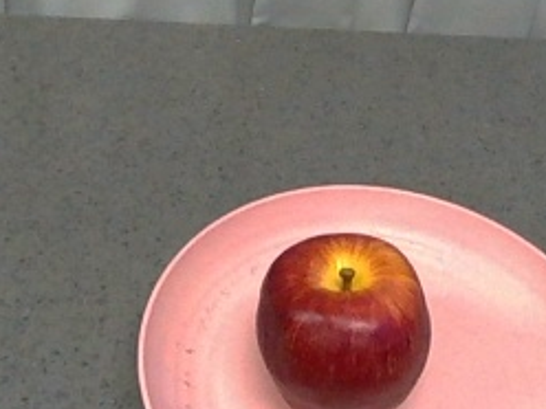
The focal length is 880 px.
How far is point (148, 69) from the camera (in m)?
0.66
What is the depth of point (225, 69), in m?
0.67
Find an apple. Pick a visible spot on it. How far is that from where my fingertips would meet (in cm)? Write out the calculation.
Where the fingertips would meet: pixel (327, 251), depth ≈ 10.2 cm
Apple: pixel (340, 315), depth ≈ 36.6 cm
Ahead = object depth − fingertip depth = 36.6 − 10.2 = 26.4 cm
Right of the fingertips ≈ 3.2 cm
Down from the fingertips ≈ 7.5 cm
Total distance = √(ahead² + right² + down²) = √(26.4² + 3.2² + 7.5²) = 27.6 cm
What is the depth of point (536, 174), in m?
0.58
